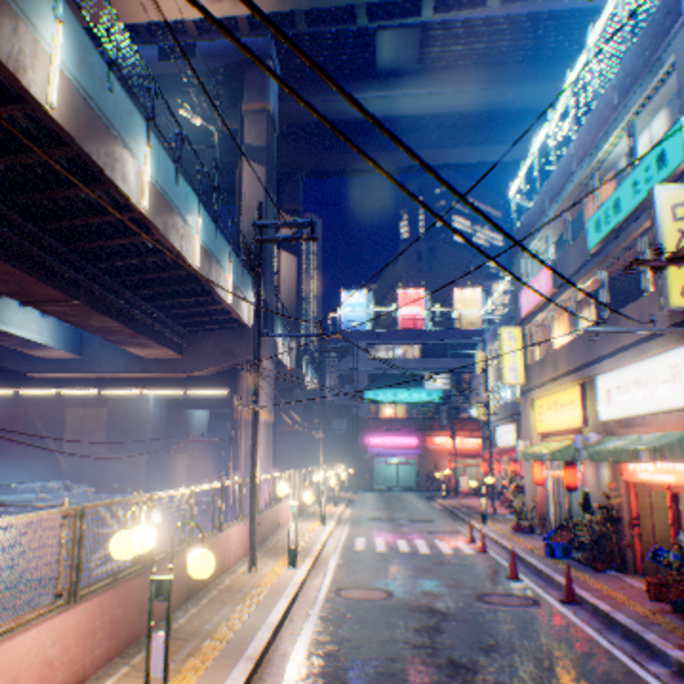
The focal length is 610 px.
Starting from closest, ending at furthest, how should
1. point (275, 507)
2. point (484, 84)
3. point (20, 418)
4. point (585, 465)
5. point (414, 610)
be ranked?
point (414, 610) < point (585, 465) < point (275, 507) < point (484, 84) < point (20, 418)

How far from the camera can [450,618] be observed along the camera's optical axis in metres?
12.4

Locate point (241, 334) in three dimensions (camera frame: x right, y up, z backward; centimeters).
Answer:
(-526, 40, -3042)

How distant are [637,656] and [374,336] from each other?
53.3 meters

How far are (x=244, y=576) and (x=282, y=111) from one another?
30982 millimetres

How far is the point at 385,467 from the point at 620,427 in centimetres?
4767

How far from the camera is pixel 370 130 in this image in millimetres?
44010

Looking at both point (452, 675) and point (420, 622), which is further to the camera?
point (420, 622)

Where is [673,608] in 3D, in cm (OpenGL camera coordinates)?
(643, -526, -1285)

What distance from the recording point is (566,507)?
73.5ft

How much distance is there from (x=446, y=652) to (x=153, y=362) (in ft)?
77.0

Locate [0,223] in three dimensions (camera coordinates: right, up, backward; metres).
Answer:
(-8.93, 3.08, -14.98)

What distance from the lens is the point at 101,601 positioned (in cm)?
802

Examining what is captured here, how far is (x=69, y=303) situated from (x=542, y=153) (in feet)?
119

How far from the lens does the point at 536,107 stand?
3907 cm

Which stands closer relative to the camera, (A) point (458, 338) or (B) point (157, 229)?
(B) point (157, 229)

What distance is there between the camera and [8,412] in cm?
4064

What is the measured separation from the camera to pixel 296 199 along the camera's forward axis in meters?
47.1

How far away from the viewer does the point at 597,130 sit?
1793cm

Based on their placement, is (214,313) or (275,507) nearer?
(275,507)

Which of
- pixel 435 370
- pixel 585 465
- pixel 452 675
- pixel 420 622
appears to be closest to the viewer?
pixel 452 675

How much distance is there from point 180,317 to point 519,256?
15.5 metres

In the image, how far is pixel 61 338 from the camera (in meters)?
28.5
